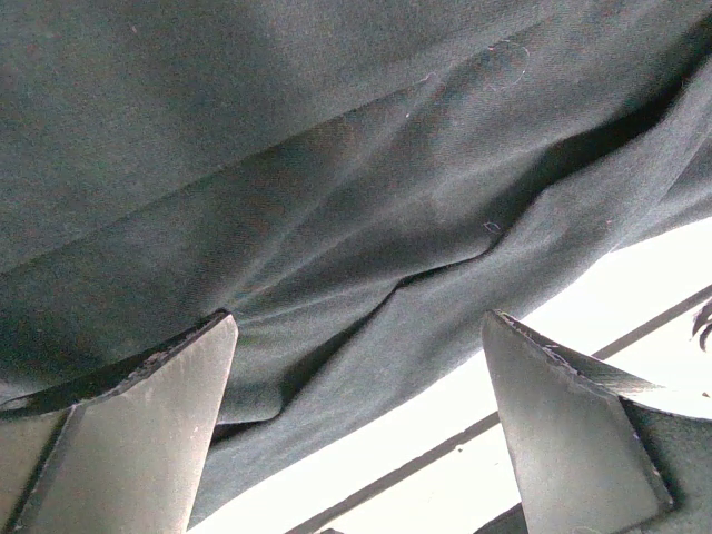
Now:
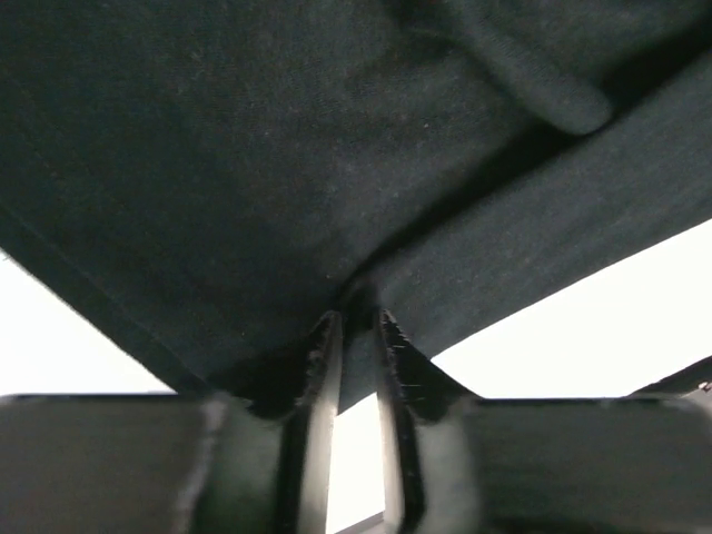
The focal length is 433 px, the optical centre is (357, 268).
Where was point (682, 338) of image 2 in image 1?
[428, 432]
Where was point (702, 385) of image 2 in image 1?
[459, 448]
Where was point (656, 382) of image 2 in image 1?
[420, 455]
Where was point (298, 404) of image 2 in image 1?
on the gripper
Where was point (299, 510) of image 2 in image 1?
on the gripper
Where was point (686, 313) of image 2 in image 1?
[424, 421]
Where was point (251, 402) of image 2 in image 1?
on the gripper
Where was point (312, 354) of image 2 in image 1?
on the gripper
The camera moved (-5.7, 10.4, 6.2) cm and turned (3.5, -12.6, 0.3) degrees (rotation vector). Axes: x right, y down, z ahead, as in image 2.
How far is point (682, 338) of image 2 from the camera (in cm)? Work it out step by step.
In image 1: (428, 432)
Lens distortion: too large to triangulate
Depth ~ 23.4 cm
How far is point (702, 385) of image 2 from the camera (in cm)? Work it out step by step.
In image 1: (459, 448)
Lens distortion: too large to triangulate
Depth ~ 27.9 cm
